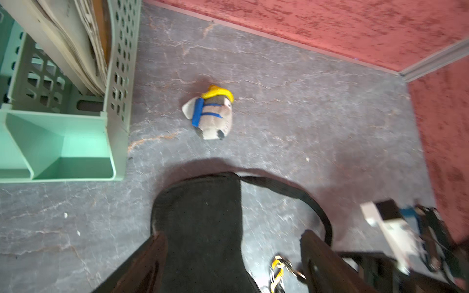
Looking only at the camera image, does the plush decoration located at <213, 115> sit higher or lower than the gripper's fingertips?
The plush decoration located at <213, 115> is higher in the camera image.
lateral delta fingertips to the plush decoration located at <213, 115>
Should be 3.1cm left.
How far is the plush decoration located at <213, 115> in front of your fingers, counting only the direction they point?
The plush decoration located at <213, 115> is 19.1cm ahead.
